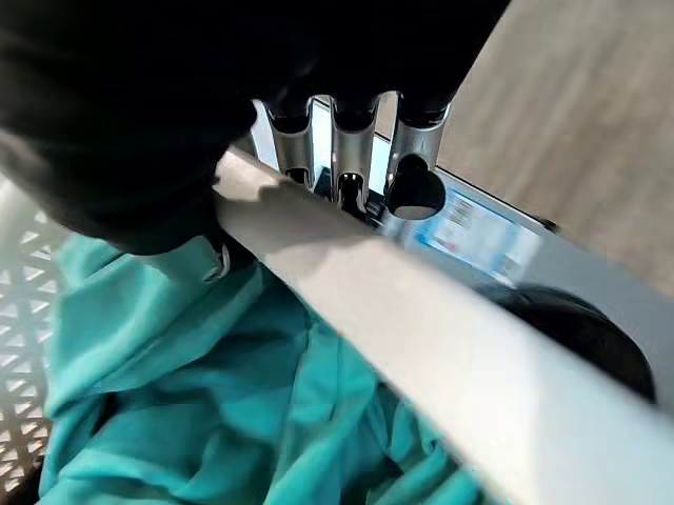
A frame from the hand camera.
From the camera, how far is the point at x=547, y=284?
Answer: The camera is 0.406 metres from the point at x=547, y=284.
Check which of the point at x=432, y=181 and the point at x=657, y=186 is farther from the camera.
Answer: The point at x=657, y=186, it's more distant.
For this photo, is the point at x=431, y=326 or the point at x=361, y=148 closer to the camera?
Answer: The nearer one is the point at x=431, y=326.
In terms of depth, which comes first from the camera: the point at x=195, y=281 or the point at x=453, y=354?
Answer: I'd say the point at x=453, y=354.
